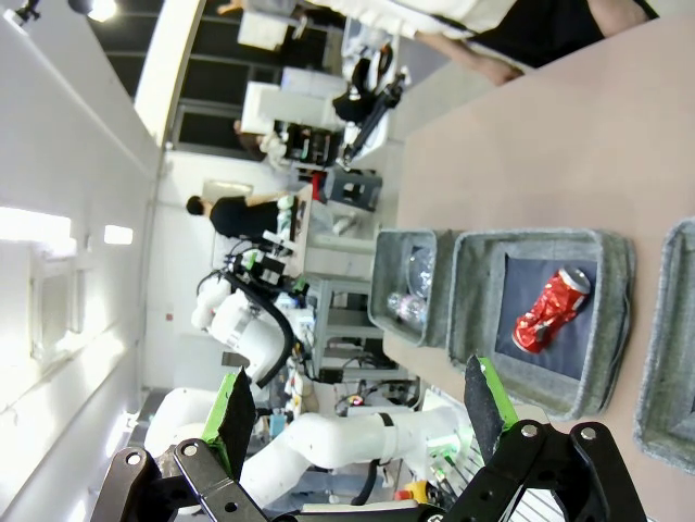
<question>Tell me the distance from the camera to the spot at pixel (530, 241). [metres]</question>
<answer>0.56 m</answer>
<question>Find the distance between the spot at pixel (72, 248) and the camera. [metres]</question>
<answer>2.67 m</answer>
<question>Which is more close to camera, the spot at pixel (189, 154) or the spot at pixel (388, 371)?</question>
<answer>the spot at pixel (388, 371)</answer>
